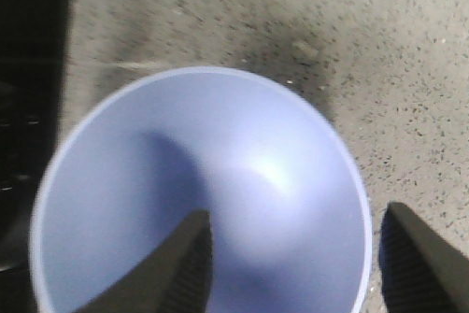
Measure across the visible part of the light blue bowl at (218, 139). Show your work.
Real size ≈ 14.8 cm
Opposite edges: (35, 208), (368, 208)
Size in pixels = 368 − 35 = 333 px
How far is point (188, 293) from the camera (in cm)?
9.0
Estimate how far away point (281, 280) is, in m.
0.24
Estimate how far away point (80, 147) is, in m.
0.21
